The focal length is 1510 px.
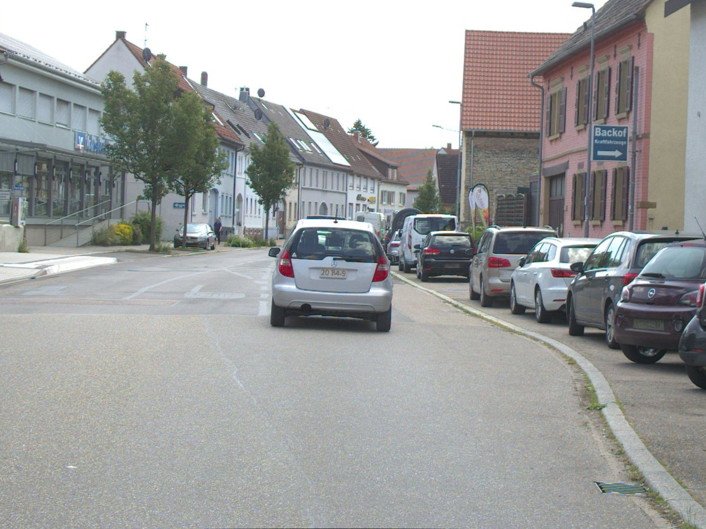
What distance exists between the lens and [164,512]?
7995mm

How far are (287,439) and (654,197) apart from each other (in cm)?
3214

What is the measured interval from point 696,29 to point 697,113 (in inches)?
89.4

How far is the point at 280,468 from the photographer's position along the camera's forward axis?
9556 mm

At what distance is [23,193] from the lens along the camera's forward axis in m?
56.6

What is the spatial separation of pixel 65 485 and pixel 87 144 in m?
67.8

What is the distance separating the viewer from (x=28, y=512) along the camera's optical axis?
311 inches

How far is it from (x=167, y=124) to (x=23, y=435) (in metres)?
59.8

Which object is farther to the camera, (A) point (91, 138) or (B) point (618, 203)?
(A) point (91, 138)

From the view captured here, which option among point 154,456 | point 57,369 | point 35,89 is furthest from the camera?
point 35,89

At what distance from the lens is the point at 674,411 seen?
43.7ft

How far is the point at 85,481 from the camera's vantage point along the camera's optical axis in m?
8.80

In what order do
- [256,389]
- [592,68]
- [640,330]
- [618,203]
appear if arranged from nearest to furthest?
1. [256,389]
2. [640,330]
3. [618,203]
4. [592,68]

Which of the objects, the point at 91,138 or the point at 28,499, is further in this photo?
the point at 91,138

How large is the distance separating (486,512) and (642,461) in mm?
2362

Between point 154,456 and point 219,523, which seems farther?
point 154,456

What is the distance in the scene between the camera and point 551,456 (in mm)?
10407

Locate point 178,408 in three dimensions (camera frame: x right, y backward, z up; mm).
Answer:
(-1416, -12266, -1166)

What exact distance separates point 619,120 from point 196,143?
27697 mm

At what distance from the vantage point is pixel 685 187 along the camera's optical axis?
136ft

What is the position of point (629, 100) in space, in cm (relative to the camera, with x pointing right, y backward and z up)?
(820, -4511, 485)

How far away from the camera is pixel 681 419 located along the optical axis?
504 inches

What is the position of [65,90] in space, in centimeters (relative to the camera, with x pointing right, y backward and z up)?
(-1354, -7105, 817)
